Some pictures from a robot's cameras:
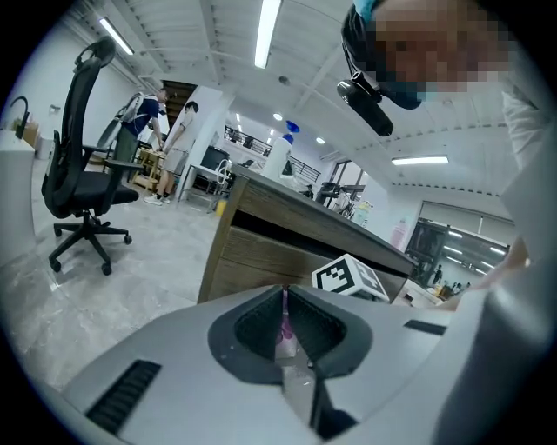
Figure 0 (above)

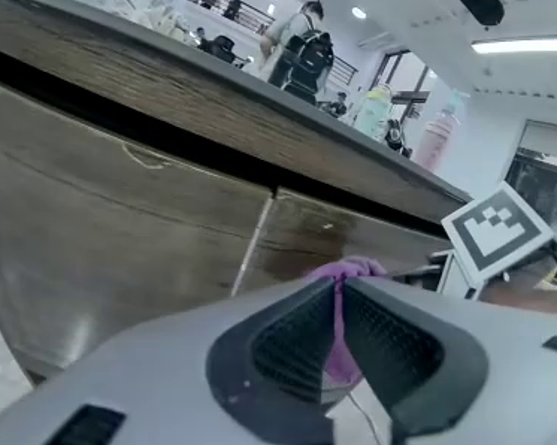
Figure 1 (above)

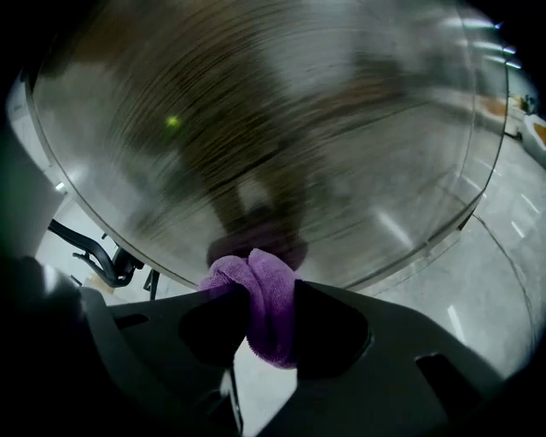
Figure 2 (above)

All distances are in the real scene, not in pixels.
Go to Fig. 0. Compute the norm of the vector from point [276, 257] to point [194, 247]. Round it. 1.2 m or so.
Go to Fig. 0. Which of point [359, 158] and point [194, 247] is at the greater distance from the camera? point [359, 158]
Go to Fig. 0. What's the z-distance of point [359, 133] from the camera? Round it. 2.4 m, roughly.
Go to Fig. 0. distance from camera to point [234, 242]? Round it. Depth: 0.2 m.
